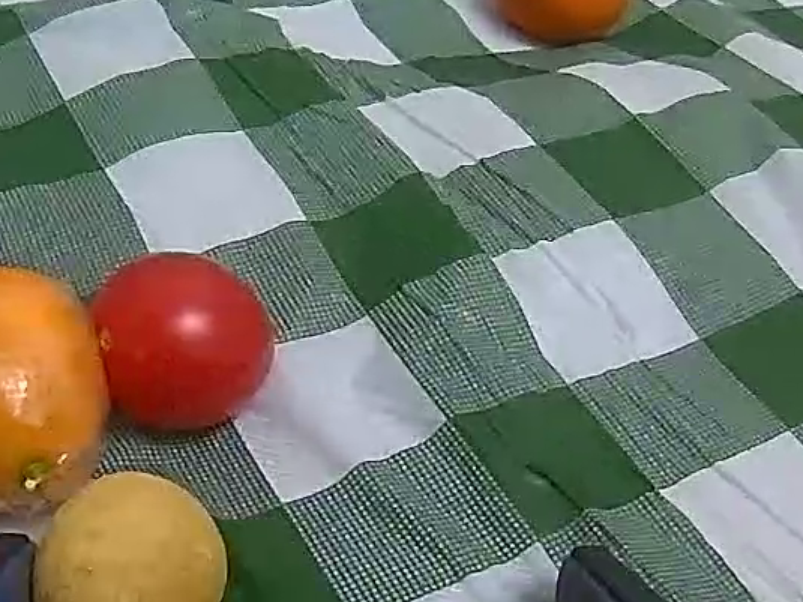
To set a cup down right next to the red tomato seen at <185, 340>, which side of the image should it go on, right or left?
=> Left.
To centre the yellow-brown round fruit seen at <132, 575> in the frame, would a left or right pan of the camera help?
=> Left.
